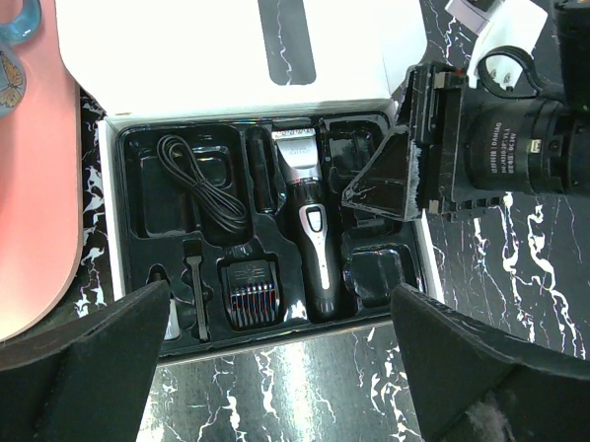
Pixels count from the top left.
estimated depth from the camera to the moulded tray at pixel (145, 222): 332 millimetres
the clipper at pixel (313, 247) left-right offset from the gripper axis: right 26 millimetres
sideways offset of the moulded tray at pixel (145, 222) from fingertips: left 119 millimetres
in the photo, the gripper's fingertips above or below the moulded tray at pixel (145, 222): below
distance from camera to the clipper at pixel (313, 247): 339 millimetres
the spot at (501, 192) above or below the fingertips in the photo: above
